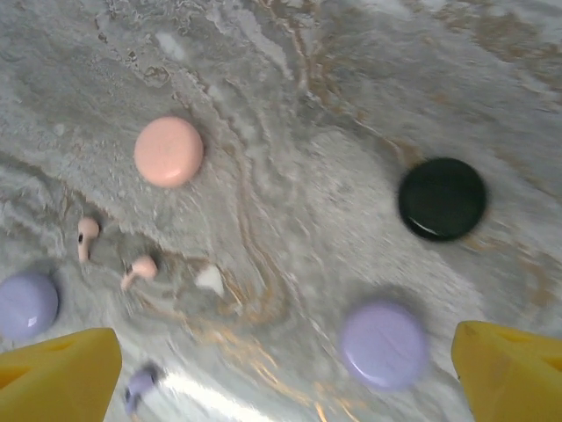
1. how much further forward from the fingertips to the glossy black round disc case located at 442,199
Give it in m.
0.105
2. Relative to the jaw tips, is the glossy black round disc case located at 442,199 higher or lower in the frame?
higher
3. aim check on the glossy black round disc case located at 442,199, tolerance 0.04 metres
no
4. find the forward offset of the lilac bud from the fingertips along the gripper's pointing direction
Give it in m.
0.092
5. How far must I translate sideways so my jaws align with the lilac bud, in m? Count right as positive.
-0.097
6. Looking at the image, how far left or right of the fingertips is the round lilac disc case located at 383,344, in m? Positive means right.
+0.055
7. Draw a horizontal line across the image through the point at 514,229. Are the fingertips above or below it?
below
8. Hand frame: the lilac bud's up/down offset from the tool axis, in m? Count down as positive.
+0.134
